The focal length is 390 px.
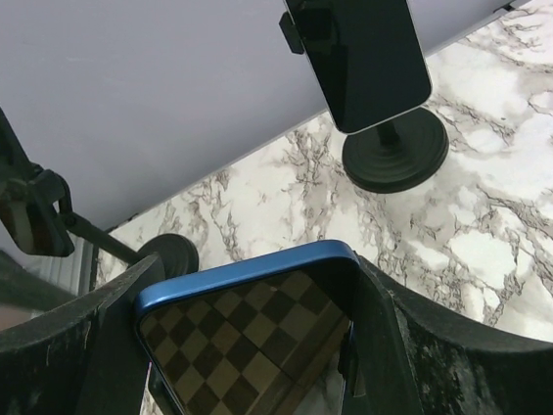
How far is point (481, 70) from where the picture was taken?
435 mm

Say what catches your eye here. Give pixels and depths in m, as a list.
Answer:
- blue-edged phone (250, 358): 0.124 m

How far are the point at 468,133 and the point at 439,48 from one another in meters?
0.160

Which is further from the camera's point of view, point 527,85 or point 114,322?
point 527,85

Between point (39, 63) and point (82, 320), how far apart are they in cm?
45.6

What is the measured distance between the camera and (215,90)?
0.508 metres

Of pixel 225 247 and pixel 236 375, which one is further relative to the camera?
pixel 225 247

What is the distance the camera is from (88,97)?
475 mm

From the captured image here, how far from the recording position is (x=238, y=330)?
0.116 metres

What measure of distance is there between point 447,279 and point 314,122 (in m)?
0.270

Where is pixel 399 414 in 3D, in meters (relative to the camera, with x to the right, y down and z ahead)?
(0.029, 0.048, 0.088)

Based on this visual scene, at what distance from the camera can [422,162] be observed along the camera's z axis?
38.8 centimetres

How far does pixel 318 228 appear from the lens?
0.420m

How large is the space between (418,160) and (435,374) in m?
0.352

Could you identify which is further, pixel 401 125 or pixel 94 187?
pixel 94 187

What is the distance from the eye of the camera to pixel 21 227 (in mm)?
334

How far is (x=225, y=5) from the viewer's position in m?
0.436

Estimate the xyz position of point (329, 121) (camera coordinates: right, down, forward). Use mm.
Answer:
(68, -111, 501)
